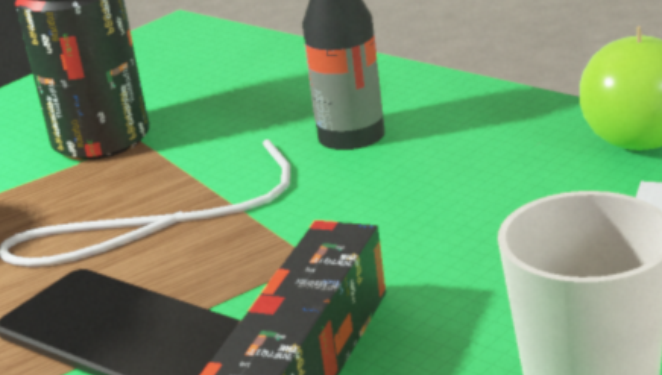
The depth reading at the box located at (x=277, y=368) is 0.57m.
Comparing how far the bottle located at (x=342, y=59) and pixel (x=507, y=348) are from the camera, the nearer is pixel (x=507, y=348).
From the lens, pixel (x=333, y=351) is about 0.62m away.
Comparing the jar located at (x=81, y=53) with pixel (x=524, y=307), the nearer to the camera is pixel (x=524, y=307).
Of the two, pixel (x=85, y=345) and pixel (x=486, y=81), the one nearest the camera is pixel (x=85, y=345).
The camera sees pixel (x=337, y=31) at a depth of 0.82m.
